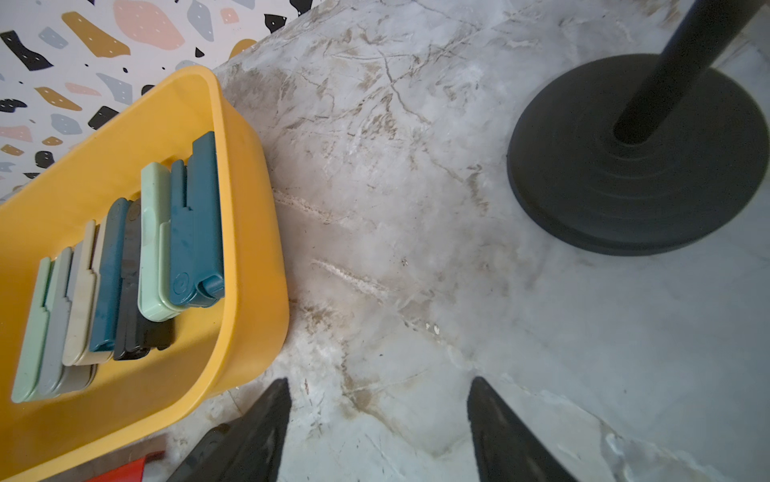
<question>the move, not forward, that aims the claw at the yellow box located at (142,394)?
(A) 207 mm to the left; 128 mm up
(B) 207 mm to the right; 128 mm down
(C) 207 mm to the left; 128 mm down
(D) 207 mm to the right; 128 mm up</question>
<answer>(C) 207 mm to the left; 128 mm down</answer>
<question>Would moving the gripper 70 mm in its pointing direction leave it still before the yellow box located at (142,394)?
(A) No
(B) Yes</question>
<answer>(B) Yes</answer>
